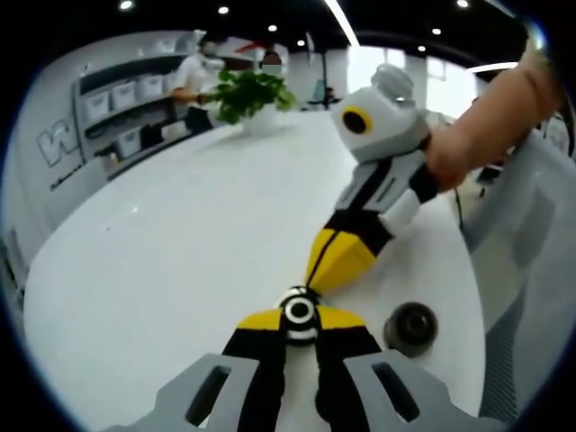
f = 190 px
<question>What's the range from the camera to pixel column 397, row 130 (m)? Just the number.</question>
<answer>0.117</answer>
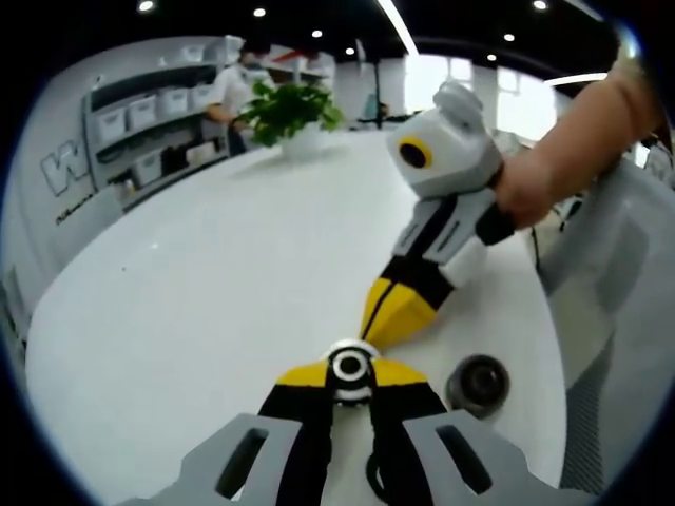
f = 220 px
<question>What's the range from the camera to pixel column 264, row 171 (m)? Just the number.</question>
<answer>0.616</answer>
